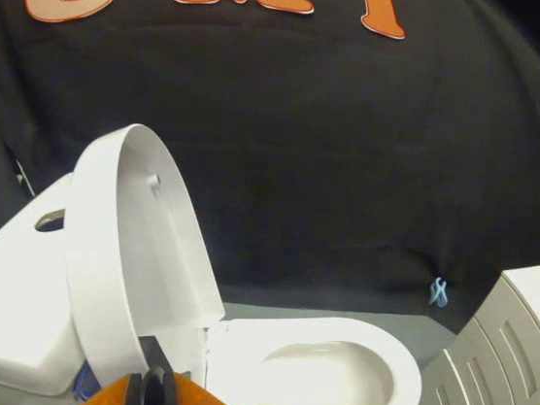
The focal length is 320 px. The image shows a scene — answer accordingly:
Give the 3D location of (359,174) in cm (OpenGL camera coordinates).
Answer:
(30.9, 11.4, -104.8)

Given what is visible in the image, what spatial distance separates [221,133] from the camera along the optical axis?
0.921 metres

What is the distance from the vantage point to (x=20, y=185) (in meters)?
0.793

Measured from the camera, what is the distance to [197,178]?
0.984m

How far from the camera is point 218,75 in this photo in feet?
2.723

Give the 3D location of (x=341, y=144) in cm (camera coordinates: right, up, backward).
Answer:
(23.7, 21.2, -99.0)

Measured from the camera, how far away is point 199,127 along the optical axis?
90.1 centimetres

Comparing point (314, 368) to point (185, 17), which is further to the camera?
point (185, 17)

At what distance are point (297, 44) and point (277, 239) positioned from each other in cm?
74.5

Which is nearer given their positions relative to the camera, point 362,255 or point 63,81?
point 63,81

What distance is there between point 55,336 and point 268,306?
3.986 feet

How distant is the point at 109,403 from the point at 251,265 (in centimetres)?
111.7

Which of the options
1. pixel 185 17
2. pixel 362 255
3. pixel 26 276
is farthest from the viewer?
pixel 362 255

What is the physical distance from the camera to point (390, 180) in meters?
1.073

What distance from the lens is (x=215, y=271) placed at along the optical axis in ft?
3.893

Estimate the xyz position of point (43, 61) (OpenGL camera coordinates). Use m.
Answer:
(-0.620, 0.548, -0.712)

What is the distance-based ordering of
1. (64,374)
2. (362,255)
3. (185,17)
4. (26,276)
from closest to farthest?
(64,374) → (26,276) → (185,17) → (362,255)

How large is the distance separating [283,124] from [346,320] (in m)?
0.630

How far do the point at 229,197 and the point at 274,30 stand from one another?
62.4 centimetres

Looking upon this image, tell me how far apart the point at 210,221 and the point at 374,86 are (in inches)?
30.30

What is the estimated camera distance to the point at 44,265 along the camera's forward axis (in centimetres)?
19.2

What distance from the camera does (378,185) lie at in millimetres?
1076

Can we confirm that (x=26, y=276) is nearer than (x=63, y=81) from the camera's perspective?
Yes
